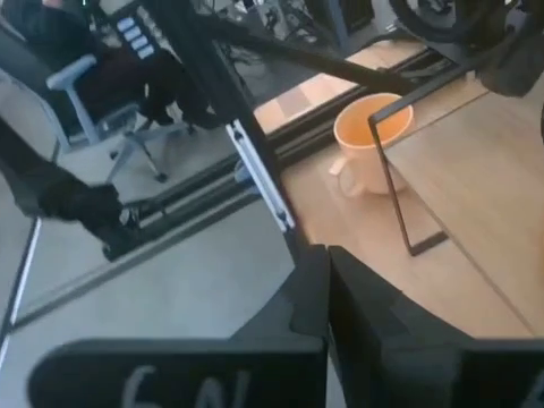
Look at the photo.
Q1. Kindly provide the distance between point <51, 271> and point <122, 118>. [inches]
A1. 37.7

Q2. How much depth separates point <325, 152> from point <51, 271>, in inches?
A2. 62.9

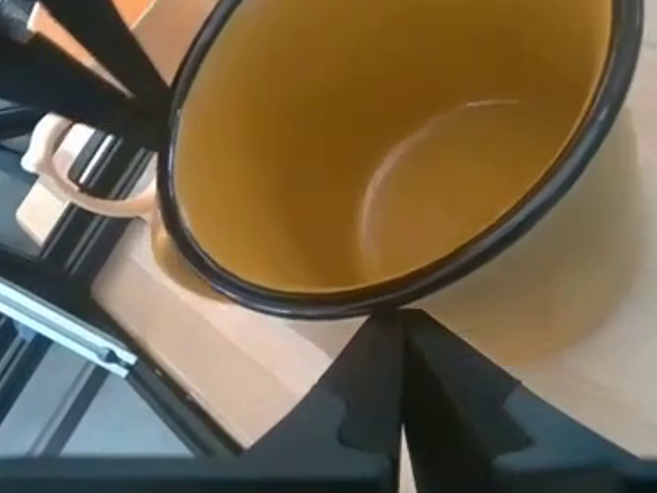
Q3. Kindly provide the distance between point <443, 426> and point <463, 379>. [inches]
A3. 0.3

Q4. How much depth separates point <463, 379> from point <74, 29>, in inches?
A4. 2.8

